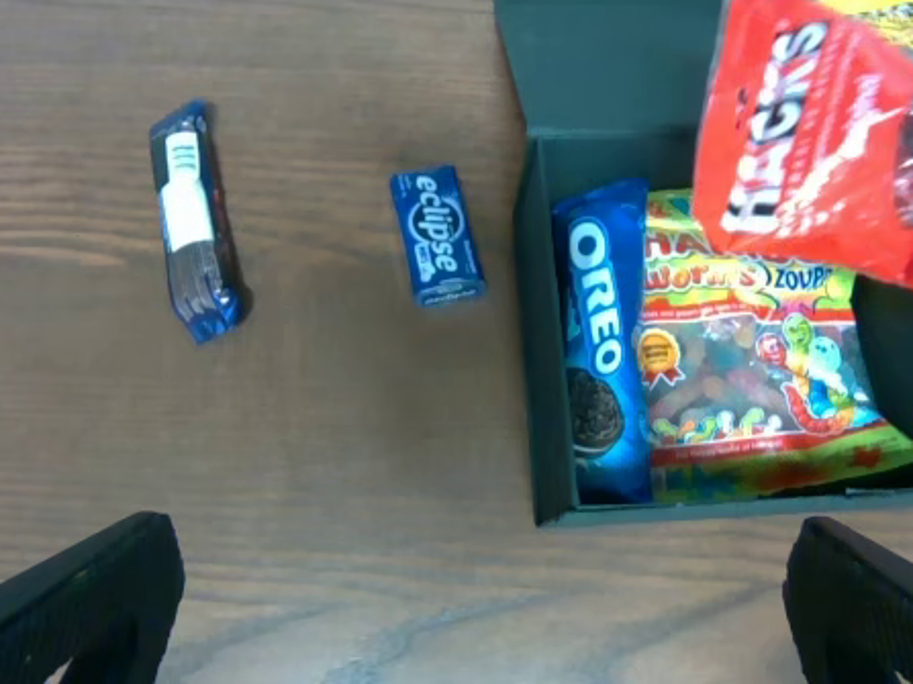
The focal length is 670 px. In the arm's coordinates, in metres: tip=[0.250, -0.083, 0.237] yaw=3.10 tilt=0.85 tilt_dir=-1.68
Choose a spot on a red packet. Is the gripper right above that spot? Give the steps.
Red packet: at (826, 182)
Where the gripper would land: (436, 579)
Offset right in the image ~ 0.132 m
Offset up in the image ~ 0.131 m
Image right, in the arm's axes = (cos(yaw), sin(yaw)) = (cos(3.10), sin(3.10)) = (-0.999, 0.042)
Image up, in the arm's axes = (-sin(yaw), cos(yaw)) = (-0.042, -0.999)
Move = offset right * image right + offset up * image up = 0.132 * (-0.999, 0.042) + 0.131 * (-0.042, -0.999) = (-0.137, -0.125) m
New position = tip + move = (0.250, -0.083) + (-0.137, -0.125) = (0.113, -0.208) m
Distance to move = sqrt((-0.137)**2 + (-0.125)**2) = 0.185 m
Lined up (within 0.02 m)? 0.185 >= 0.02, so no
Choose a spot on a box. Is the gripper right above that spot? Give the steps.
Box: at (607, 11)
Where the gripper would land: (436, 579)
Offset right in the image ~ 0.105 m
Offset up in the image ~ 0.366 m
Image right, in the arm's axes = (cos(yaw), sin(yaw)) = (cos(3.10), sin(3.10)) = (-0.999, 0.042)
Image up, in the arm's axes = (-sin(yaw), cos(yaw)) = (-0.042, -0.999)
Move = offset right * image right + offset up * image up = 0.105 * (-0.999, 0.042) + 0.366 * (-0.042, -0.999) = (-0.120, -0.361) m
New position = tip + move = (0.250, -0.083) + (-0.120, -0.361) = (0.130, -0.444) m
Distance to move = sqrt((-0.120)**2 + (-0.361)**2) = 0.380 m
Lined up (within 0.02 m)? 0.380 >= 0.02, so no
